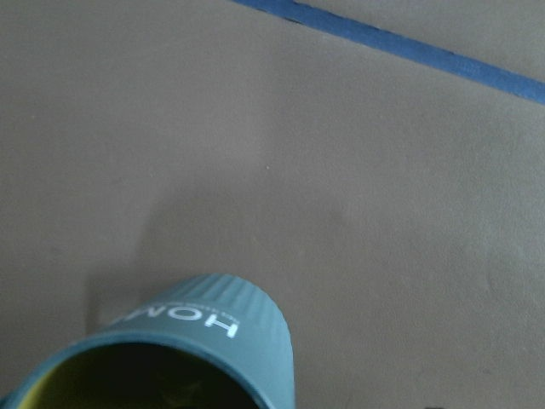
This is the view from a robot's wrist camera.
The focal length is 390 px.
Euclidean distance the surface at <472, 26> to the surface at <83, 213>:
0.217 meters
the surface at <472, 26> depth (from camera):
0.194 meters
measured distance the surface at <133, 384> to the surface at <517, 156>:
0.214 meters
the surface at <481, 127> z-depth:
0.194 meters
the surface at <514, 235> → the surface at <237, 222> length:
0.137 meters
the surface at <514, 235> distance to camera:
0.194 meters
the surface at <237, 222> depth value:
0.199 meters
